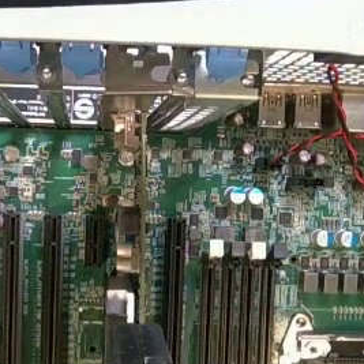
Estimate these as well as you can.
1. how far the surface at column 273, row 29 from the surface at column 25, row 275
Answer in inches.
~7.3 inches
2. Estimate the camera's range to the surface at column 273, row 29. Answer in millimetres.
~127 millimetres
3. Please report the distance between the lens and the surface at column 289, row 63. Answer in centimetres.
~21.2 centimetres
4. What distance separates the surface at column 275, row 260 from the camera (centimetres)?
~27.0 centimetres
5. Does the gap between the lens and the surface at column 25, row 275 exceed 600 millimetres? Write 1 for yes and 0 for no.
0
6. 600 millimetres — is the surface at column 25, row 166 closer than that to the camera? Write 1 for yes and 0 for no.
1
